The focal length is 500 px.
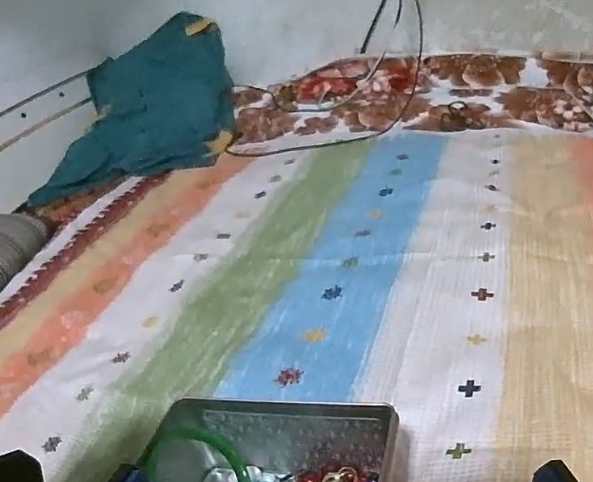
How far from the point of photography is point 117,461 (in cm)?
33.3

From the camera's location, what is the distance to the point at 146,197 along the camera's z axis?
0.880 m

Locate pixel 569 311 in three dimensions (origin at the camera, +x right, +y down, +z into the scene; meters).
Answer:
(0.225, 0.051, 0.365)

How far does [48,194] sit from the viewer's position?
0.998 meters

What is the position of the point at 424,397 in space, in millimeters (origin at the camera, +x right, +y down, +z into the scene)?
(90, 109, 329)

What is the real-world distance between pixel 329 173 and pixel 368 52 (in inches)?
20.74

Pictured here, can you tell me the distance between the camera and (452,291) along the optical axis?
1.401 ft

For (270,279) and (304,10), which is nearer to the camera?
(270,279)

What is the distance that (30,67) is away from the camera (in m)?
1.164

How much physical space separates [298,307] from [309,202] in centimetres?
24.1

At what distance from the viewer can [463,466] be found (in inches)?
10.53

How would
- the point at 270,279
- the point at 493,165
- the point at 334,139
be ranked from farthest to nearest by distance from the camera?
the point at 334,139
the point at 493,165
the point at 270,279

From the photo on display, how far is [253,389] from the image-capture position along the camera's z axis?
0.379 meters

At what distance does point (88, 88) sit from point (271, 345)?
3.974 ft

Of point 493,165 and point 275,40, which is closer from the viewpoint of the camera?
point 493,165

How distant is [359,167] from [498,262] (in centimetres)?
34.3

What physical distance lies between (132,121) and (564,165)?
86.1 centimetres

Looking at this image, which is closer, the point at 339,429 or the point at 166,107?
the point at 339,429

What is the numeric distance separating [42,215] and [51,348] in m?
0.434

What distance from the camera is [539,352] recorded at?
0.337m

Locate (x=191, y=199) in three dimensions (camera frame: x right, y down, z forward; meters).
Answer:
(-0.170, -0.072, 0.800)

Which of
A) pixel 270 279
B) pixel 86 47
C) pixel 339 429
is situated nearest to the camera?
pixel 339 429

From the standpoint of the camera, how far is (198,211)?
2.435ft
